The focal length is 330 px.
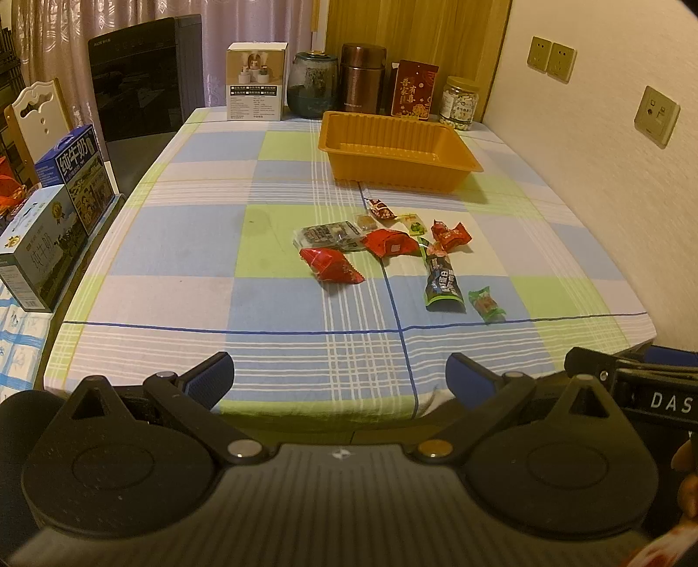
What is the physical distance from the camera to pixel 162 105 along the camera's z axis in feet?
2.554

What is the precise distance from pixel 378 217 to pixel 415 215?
53mm

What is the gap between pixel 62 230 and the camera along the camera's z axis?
2.001ft

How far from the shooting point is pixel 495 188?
22.52 inches

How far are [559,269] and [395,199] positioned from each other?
0.936ft

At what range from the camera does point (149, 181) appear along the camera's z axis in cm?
48.2

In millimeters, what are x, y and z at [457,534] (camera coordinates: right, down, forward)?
(18, 41, 37)

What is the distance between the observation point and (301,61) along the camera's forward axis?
0.634m

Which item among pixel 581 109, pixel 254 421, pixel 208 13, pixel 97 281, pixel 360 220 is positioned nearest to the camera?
pixel 254 421

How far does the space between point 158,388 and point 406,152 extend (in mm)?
652

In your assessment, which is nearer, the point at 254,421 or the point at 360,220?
the point at 254,421

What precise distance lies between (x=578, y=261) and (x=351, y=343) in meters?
0.421

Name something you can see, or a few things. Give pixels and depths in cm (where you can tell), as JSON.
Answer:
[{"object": "empty orange ribbed plastic tray", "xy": [399, 151]}, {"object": "small green candy", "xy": [485, 302], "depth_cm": 34.5}, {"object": "red foil packet", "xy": [332, 265], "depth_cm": 33.9}, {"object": "checked-cloth table", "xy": [183, 279], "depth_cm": 34.3}]

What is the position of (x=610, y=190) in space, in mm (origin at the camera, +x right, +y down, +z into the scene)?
(519, -163, 449)

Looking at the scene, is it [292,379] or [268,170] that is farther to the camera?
[268,170]

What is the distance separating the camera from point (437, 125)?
2.000 ft

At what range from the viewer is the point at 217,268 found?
0.362 metres

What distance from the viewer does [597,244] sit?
19.22 inches
